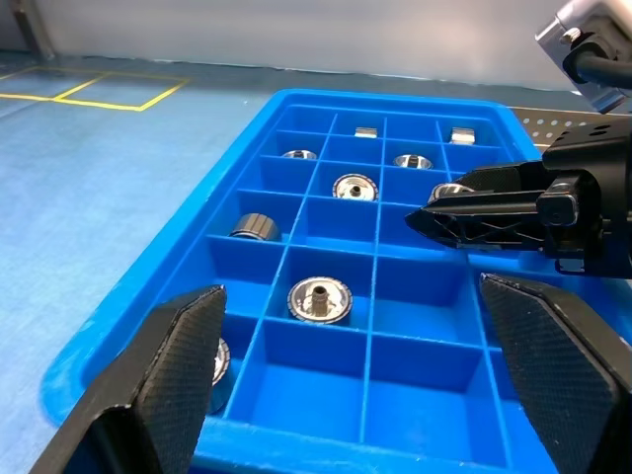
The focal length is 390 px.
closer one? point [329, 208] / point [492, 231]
point [492, 231]
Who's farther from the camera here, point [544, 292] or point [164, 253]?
point [164, 253]
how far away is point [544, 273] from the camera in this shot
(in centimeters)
22.5 centimeters
